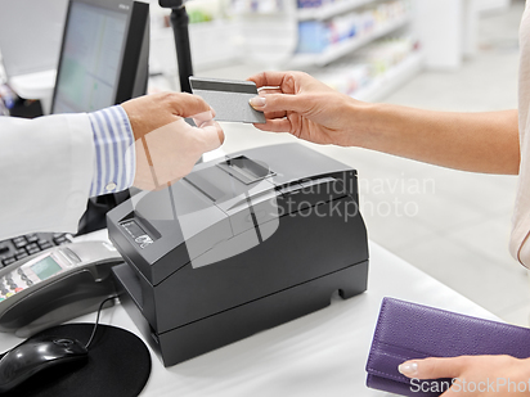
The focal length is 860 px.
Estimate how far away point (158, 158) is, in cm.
82.7
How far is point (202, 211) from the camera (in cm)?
85.6
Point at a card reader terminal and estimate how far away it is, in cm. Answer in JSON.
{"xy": [46, 288], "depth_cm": 91.1}
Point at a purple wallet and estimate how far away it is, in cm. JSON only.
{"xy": [441, 342], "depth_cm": 78.5}
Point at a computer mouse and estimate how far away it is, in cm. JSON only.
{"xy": [35, 360], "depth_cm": 82.4}
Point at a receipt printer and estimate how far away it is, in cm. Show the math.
Pixel: (238, 247)
Edges: (122, 293), (356, 201)
Span in the image = sqrt((356 - 122)**2 + (293 - 201)**2) = 251 px
Physical span ~ 25.7 cm
Distance = focal length * physical span / span in the image = 860 * 25.7 / 251 = 88.1 cm
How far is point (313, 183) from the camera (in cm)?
88.4
